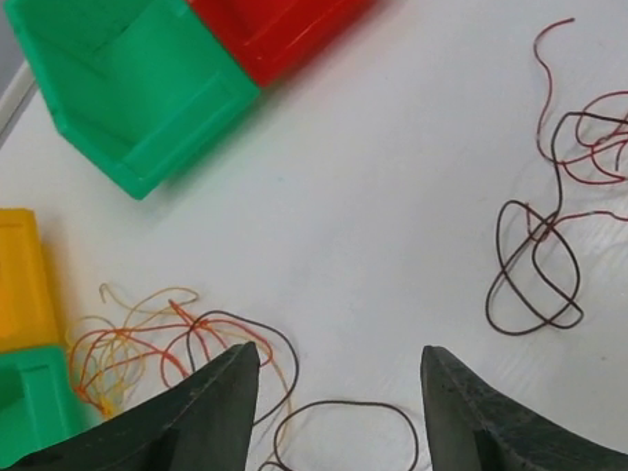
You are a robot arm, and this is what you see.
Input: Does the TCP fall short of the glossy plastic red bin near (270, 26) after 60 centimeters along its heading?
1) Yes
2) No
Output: 2
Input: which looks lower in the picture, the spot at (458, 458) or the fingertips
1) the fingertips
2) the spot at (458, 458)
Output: 2
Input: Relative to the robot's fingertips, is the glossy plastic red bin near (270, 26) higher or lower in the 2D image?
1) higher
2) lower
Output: 1
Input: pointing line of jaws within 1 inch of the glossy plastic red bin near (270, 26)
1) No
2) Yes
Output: 1
